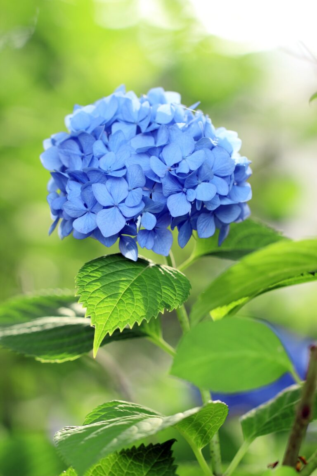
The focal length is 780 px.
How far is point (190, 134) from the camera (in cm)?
63.0
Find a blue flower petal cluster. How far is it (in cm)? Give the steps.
Pixel: (144, 174)
Endpoints: (43, 165), (247, 179)
Size in the image = sqrt((247 - 43)^2 + (179 - 165)^2) = 204 px
True size ≈ 16.4 cm
Depth = focal length * true size / size in the image = 780 * 16.4 / 204 = 62.7 cm
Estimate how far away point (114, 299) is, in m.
0.59
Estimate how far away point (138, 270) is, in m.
0.62
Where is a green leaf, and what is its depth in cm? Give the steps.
Pixel: (230, 355)
Endpoints: (175, 356), (286, 354)
Size in the image = sqrt((286 - 175)^2 + (356 - 354)^2) = 111 px
True size ≈ 7.2 cm
Depth = focal length * true size / size in the image = 780 * 7.2 / 111 = 50.6 cm
